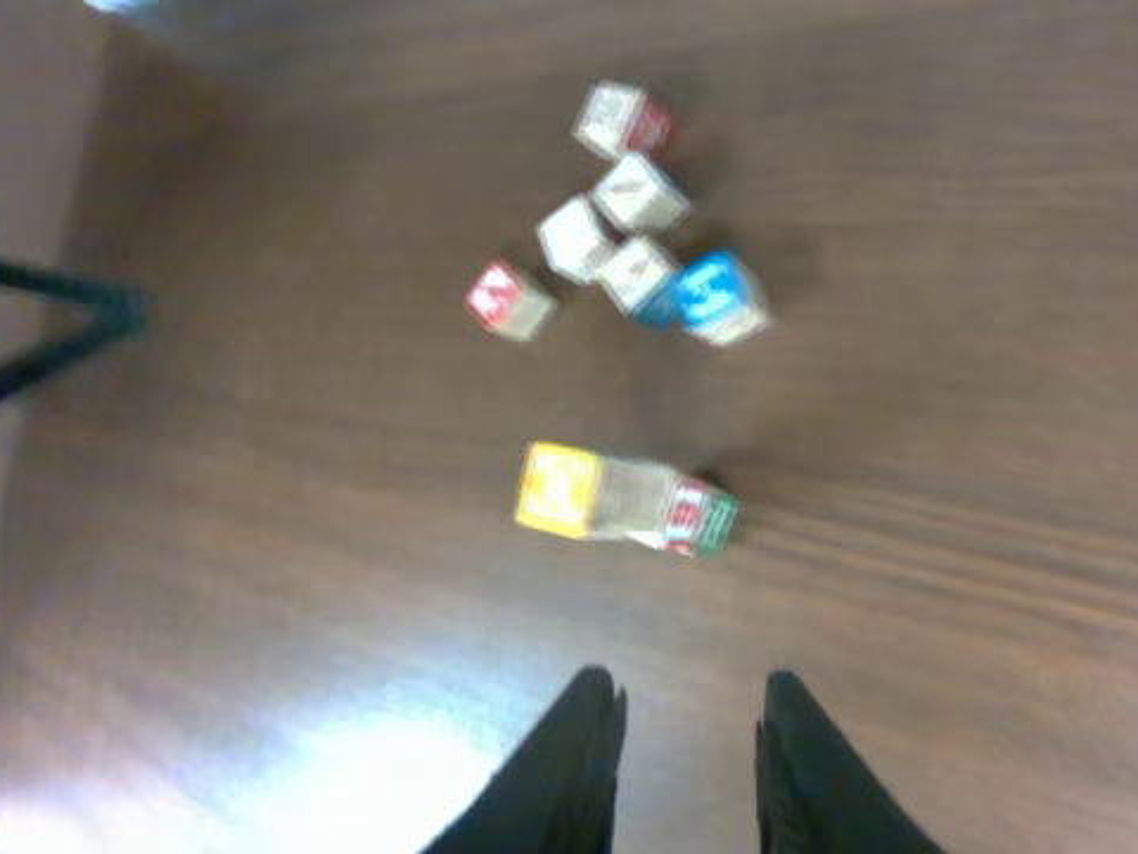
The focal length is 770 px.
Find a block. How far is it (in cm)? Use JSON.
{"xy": [624, 122], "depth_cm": 41.5}
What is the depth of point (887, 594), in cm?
33.5
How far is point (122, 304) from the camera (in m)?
0.272
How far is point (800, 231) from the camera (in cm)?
38.7
